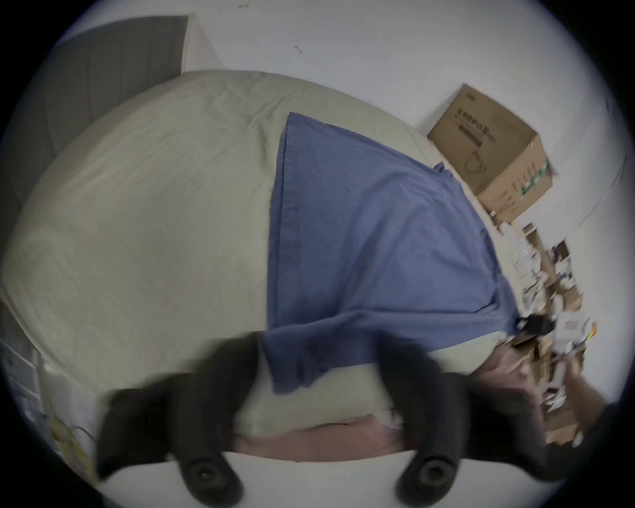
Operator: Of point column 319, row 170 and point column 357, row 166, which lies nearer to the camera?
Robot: point column 319, row 170
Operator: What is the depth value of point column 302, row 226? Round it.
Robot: 8 inches
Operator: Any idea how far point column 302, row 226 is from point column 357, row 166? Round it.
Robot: 7 inches
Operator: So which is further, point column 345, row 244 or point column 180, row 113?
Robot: point column 180, row 113
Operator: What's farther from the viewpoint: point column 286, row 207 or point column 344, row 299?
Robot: point column 286, row 207
